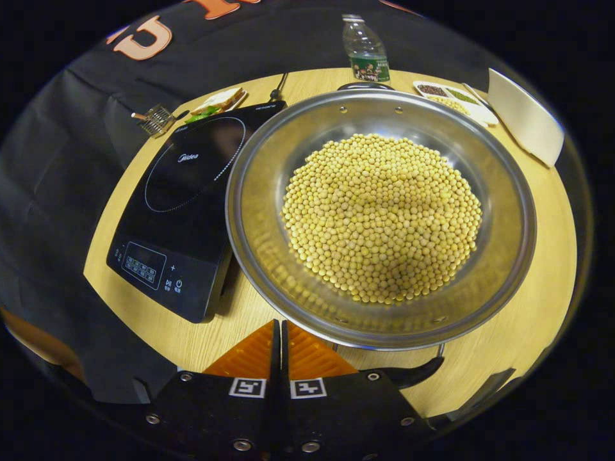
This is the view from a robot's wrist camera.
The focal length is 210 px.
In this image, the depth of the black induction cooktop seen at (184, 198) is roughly 22.7 cm.
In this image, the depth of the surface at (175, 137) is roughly 31.3 cm.
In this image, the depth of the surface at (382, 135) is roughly 20.8 cm.
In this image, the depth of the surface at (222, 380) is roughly 5.6 cm.
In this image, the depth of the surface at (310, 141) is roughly 21.9 cm.
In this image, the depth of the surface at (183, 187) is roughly 23.5 cm.
